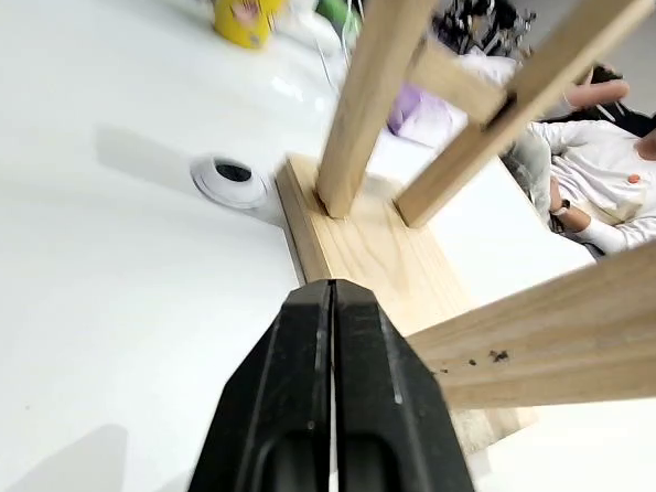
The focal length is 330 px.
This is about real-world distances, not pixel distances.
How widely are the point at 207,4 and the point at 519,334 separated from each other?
1.733 feet

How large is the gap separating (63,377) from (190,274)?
0.073 meters

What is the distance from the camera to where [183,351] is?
6.08 inches

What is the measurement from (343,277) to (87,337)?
0.437 feet

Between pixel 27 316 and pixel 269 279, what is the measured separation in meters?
0.114

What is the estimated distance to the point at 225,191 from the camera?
240 millimetres

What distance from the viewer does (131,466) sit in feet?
0.384

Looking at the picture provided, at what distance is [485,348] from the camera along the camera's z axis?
5.15 inches

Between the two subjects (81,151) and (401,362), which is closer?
(401,362)

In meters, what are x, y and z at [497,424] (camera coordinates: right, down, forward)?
(0.106, 0.111, 0.203)

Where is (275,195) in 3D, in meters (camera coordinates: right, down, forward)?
(-0.042, -0.039, 0.267)

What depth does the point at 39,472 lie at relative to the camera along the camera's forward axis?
4.10 inches

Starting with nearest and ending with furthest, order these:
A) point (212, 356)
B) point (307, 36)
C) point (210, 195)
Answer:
1. point (212, 356)
2. point (210, 195)
3. point (307, 36)

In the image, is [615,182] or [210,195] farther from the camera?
[615,182]

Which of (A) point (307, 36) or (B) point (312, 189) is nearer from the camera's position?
(B) point (312, 189)

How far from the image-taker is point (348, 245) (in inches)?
9.17

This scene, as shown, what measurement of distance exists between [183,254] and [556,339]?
0.181 meters

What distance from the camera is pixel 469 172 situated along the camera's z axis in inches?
10.50

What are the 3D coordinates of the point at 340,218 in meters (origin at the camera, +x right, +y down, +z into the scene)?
(0.009, -0.020, 0.247)

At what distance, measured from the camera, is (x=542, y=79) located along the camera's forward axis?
0.765ft

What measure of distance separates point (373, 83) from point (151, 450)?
196 mm

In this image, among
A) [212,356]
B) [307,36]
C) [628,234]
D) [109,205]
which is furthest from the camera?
[628,234]

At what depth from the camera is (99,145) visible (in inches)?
8.45
